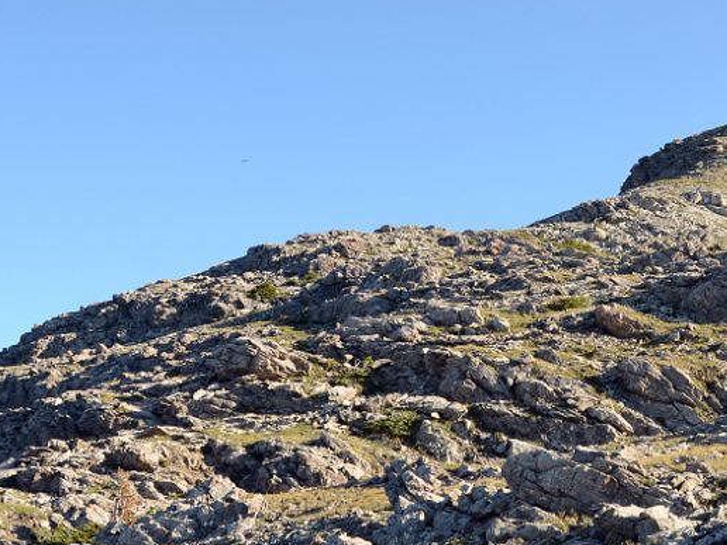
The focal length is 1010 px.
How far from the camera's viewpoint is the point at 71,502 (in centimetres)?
4316

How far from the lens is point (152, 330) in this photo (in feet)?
275

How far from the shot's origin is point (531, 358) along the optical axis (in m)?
54.4

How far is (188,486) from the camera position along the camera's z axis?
151 ft

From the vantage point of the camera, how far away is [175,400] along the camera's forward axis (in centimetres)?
5489

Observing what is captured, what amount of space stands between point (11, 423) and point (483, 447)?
26.5 meters

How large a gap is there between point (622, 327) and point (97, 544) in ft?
116

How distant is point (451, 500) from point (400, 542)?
7.48ft

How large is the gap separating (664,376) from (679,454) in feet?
64.5

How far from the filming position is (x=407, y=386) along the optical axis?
181 ft

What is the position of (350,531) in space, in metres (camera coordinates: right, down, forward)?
(-0.34, 7.05, 27.42)

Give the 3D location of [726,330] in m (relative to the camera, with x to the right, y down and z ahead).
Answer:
(22.28, 3.50, 59.41)

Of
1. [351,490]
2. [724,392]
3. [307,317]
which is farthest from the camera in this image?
[307,317]

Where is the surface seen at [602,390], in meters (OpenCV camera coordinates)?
(12.43, 6.19, 51.27)

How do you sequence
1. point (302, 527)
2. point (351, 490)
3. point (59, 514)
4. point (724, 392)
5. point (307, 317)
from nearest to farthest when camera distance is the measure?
point (302, 527), point (351, 490), point (59, 514), point (724, 392), point (307, 317)

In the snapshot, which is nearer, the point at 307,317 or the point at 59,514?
the point at 59,514

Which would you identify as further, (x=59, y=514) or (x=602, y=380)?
(x=602, y=380)

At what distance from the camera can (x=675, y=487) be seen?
24960 mm

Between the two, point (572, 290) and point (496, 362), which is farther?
point (572, 290)

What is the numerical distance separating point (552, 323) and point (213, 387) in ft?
67.0

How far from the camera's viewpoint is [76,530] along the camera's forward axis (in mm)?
39182

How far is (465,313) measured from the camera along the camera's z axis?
6338 cm

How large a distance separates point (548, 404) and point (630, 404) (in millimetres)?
4422
